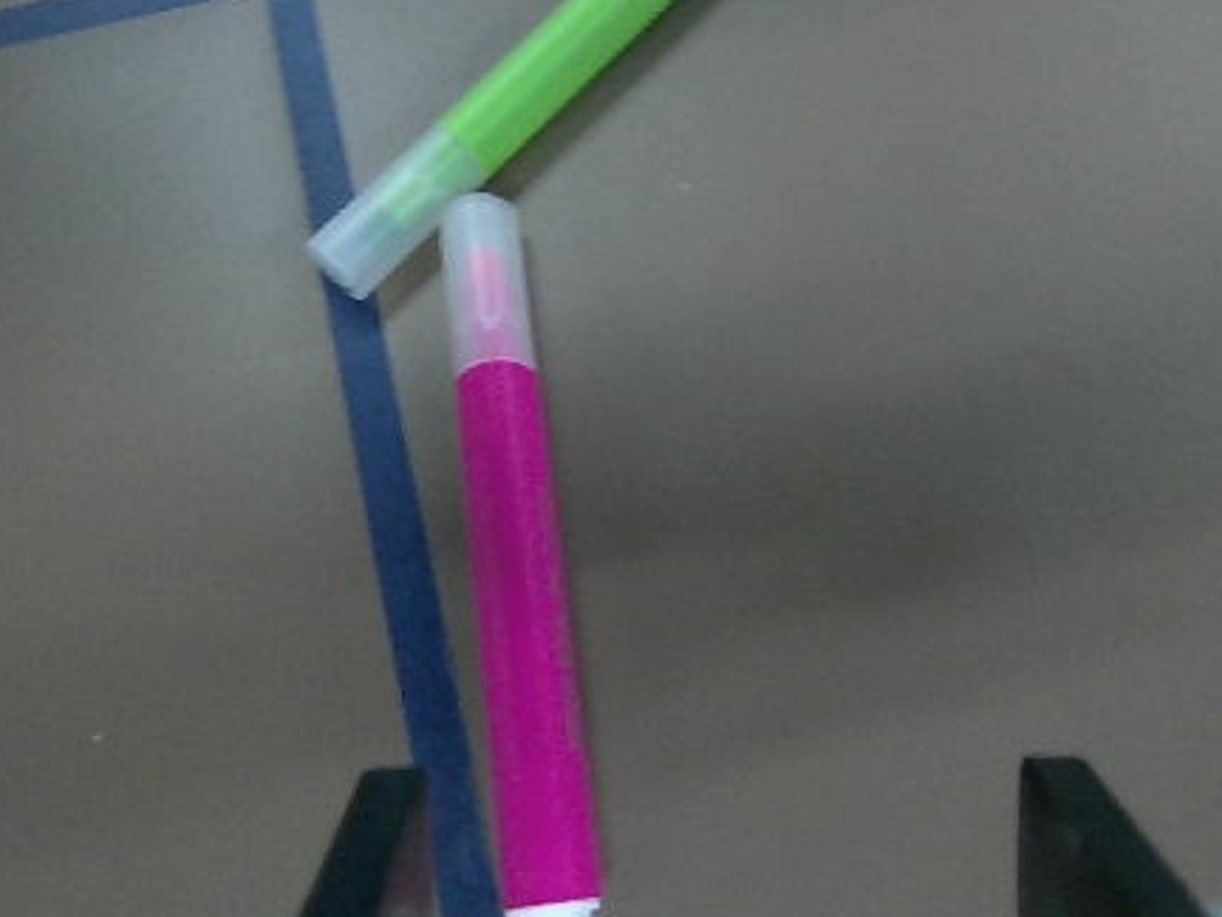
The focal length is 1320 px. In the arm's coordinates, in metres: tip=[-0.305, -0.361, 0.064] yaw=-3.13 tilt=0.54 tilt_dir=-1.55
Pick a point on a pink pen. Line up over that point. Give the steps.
Pink pen: at (550, 875)
Spot straight below the gripper: (700, 862)
Error right in the image ≈ -0.024 m
Error up in the image ≈ -0.002 m
Image right, in the arm's axes = (cos(yaw), sin(yaw)) = (cos(-3.13), sin(-3.13)) = (-1.000, -0.012)
Image up, in the arm's axes = (-sin(yaw), cos(yaw)) = (0.012, -1.000)
Move = error right * image right + error up * image up = -0.024 * (-1.000, -0.012) + (-0.002) * (0.012, -1.000) = (0.024, 0.002) m
Goal = tip + move = (-0.305, -0.361) + (0.024, 0.002) = (-0.281, -0.359) m
Length of the move = sqrt(0.024^2 + 0.002^2) = 0.024 m
Already lined up (within 0.02 m)? 0.024 >= 0.02, so no
